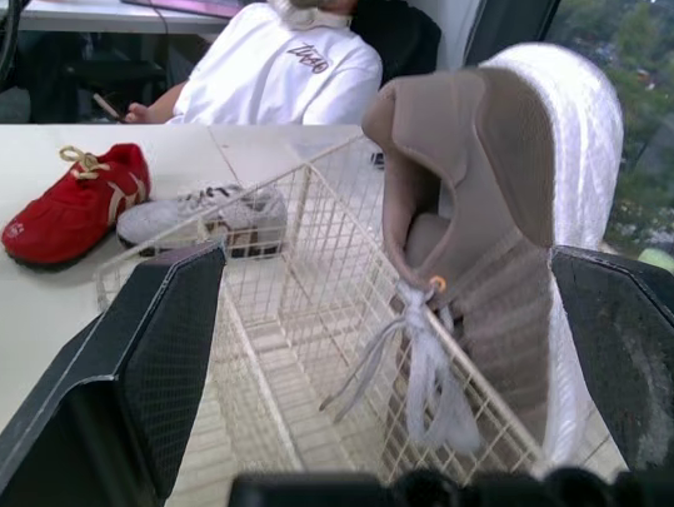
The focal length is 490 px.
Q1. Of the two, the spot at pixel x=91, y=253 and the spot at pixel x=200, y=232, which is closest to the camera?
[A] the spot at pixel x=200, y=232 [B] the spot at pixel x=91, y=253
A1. A

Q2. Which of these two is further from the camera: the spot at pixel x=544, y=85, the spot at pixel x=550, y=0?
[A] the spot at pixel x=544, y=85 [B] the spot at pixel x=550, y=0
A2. B

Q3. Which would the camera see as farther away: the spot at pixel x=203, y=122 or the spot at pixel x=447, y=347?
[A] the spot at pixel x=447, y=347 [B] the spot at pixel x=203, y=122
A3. B

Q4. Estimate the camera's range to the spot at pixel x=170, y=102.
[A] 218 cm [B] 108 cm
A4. B

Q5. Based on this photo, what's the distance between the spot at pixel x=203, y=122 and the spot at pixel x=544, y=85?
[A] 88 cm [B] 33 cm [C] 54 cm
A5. A

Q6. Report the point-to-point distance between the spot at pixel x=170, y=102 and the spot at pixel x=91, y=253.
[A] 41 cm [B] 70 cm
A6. B

